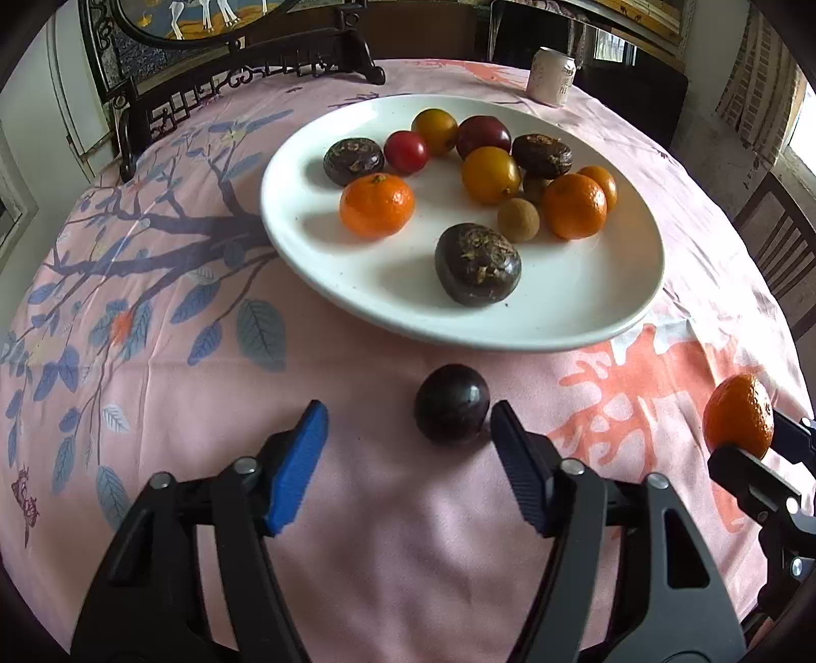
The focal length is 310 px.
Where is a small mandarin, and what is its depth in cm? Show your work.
Location: (377, 205)
Edges: (341, 219), (413, 192)
Span in pixels = √((413 − 341)² + (219 − 192)²) = 77 px
Physical span ≈ 3.9 cm
Distance from the camera = focal length × physical span ÷ span in pixels = 310 × 3.9 ÷ 77 = 15.7 cm
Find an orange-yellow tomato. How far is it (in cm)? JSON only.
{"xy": [490, 174], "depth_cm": 16.3}
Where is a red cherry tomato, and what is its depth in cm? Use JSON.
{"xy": [405, 151], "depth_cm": 18.0}
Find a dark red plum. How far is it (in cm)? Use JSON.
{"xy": [483, 137], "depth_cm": 17.6}
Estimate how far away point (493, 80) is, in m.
0.381
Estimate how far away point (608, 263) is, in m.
0.161
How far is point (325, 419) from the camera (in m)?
0.113
